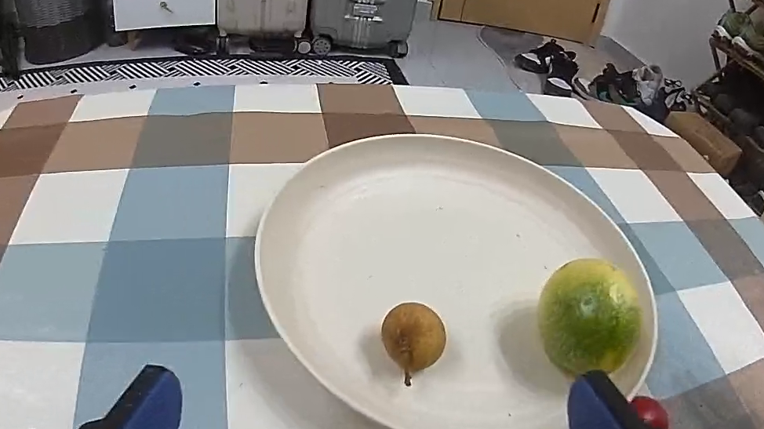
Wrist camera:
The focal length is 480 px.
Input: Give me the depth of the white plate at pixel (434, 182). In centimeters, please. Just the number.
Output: 29
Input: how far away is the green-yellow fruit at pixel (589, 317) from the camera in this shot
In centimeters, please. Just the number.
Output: 18
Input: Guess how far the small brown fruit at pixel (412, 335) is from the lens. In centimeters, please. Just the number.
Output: 18
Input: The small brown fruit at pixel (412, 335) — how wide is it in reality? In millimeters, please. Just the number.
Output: 25
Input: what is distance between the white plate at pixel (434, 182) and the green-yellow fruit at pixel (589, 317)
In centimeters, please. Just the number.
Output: 14
